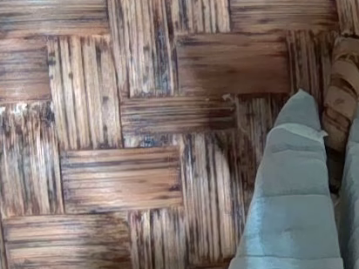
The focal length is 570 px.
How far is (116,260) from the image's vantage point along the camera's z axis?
138mm

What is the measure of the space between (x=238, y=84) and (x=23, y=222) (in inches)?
2.29

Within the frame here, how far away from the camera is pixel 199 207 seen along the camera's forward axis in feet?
0.45

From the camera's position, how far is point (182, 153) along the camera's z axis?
13.6 cm

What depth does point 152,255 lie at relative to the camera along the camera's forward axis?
0.453 feet

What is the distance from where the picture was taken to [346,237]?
9.6 centimetres

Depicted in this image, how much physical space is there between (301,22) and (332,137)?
0.03 meters

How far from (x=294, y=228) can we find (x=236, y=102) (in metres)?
0.05

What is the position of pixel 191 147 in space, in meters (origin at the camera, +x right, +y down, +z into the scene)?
(0.003, 0.003, 0.136)

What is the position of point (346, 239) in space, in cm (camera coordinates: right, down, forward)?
(2.9, 1.8, 9.5)

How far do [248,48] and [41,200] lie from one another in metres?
0.06

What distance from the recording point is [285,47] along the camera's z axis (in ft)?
0.44

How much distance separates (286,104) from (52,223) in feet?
0.20

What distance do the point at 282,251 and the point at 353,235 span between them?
0.044ft

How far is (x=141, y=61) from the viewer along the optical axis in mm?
133

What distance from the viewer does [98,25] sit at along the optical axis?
0.13 meters

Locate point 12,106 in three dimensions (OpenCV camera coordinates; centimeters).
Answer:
(-3.6, -0.6, 13.3)

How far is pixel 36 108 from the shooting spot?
133mm
